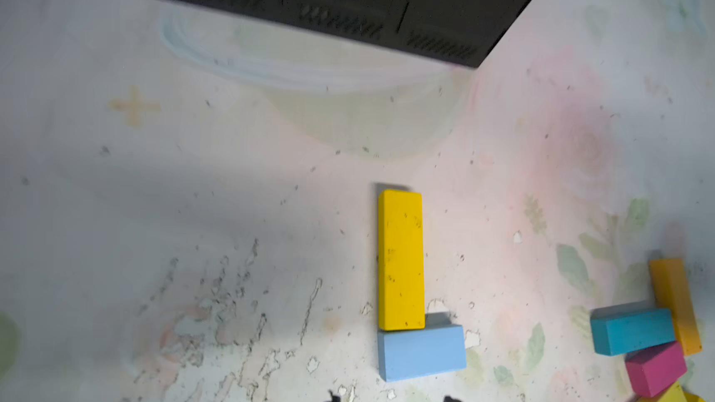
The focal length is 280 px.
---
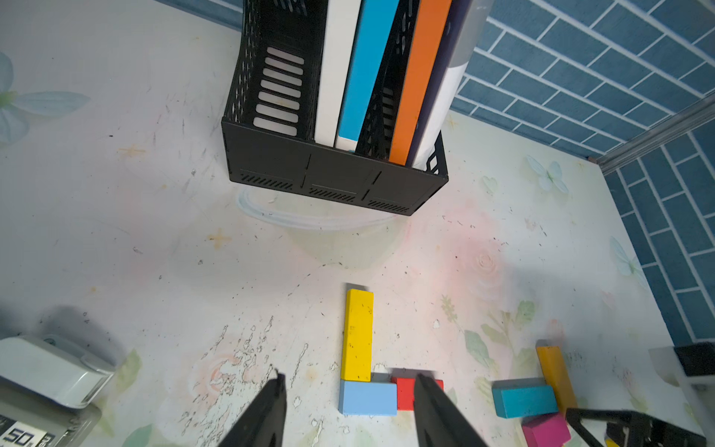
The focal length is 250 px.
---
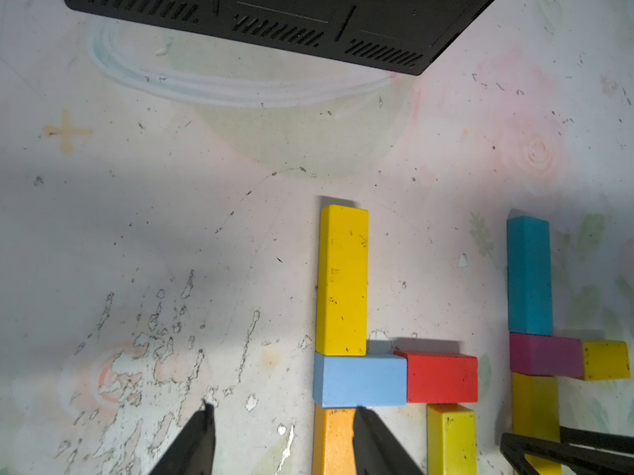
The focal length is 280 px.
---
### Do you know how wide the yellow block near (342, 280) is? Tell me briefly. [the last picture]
Best guess: 0.033 m.

